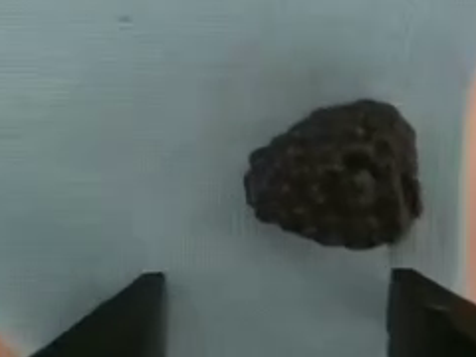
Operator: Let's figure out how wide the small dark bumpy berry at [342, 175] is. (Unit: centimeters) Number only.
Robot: 2.5
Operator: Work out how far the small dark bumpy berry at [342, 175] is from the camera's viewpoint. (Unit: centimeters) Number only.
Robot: 9.2
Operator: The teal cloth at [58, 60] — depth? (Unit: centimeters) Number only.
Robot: 10.3
